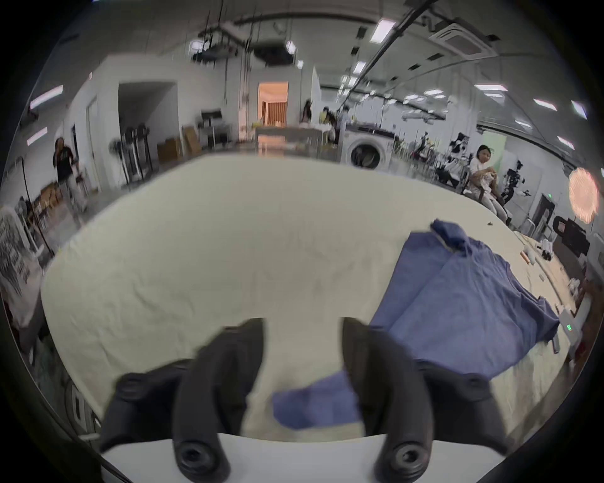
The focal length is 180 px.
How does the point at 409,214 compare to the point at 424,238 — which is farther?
the point at 409,214

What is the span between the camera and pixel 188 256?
0.931 ft

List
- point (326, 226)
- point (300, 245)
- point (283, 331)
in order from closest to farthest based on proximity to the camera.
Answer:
point (283, 331)
point (300, 245)
point (326, 226)

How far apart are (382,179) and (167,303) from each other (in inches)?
35.14

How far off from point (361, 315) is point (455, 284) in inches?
9.18

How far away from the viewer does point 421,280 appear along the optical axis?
0.901 feet

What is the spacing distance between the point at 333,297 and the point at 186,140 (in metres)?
5.823

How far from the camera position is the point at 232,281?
0.253 m

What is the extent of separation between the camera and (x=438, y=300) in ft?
0.788

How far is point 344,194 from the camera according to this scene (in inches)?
21.63

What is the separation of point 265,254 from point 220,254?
0.083 m

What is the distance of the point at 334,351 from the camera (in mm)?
183

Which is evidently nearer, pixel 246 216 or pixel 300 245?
pixel 300 245

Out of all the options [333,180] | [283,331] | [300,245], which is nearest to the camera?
[283,331]

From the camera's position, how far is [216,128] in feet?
15.043

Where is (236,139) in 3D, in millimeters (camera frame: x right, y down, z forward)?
(-2389, -3711, 5462)

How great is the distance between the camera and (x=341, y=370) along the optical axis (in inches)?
6.43

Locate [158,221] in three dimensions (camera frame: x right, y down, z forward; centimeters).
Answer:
(-37.8, -5.4, 36.6)

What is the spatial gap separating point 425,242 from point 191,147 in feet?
18.994

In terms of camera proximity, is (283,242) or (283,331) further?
(283,242)

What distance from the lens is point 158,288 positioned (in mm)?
219

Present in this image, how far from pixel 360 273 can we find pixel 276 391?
217 mm

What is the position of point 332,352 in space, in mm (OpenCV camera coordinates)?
(35, 129, 182)
